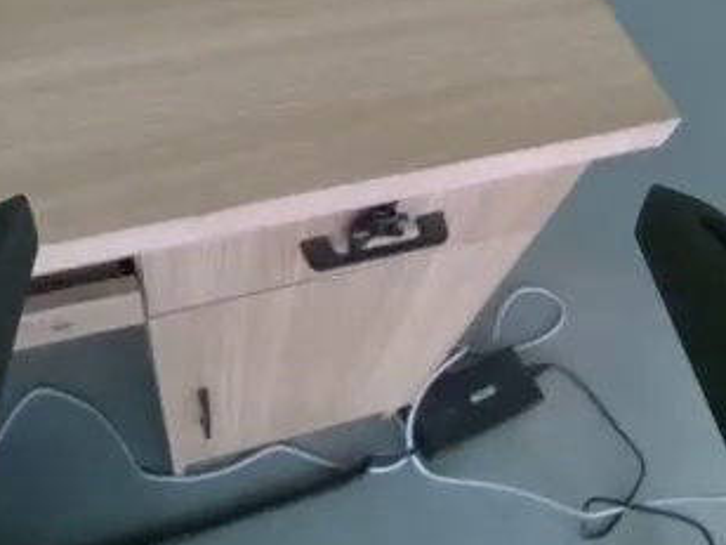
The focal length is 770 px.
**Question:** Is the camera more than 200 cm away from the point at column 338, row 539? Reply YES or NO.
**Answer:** NO

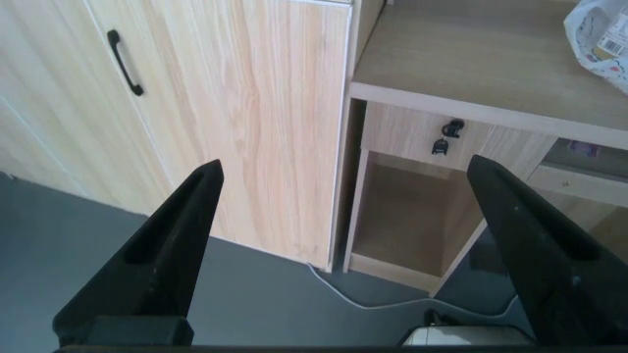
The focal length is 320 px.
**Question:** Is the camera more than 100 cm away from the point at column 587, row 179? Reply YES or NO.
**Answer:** NO

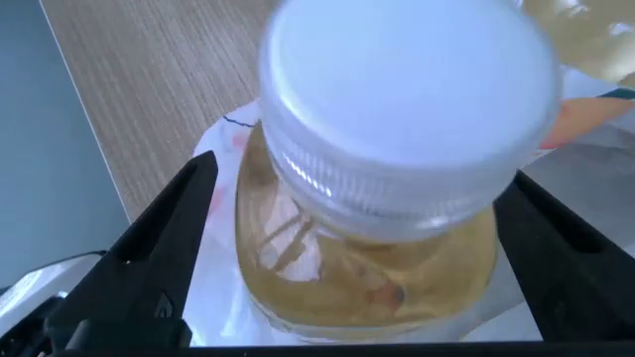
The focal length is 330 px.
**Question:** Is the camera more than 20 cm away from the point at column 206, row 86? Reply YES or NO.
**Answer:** YES

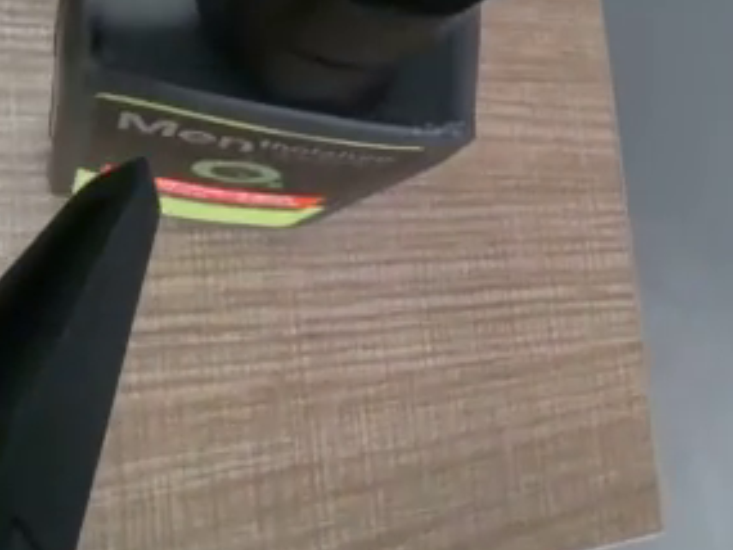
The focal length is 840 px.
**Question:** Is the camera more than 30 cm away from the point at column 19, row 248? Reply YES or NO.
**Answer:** NO

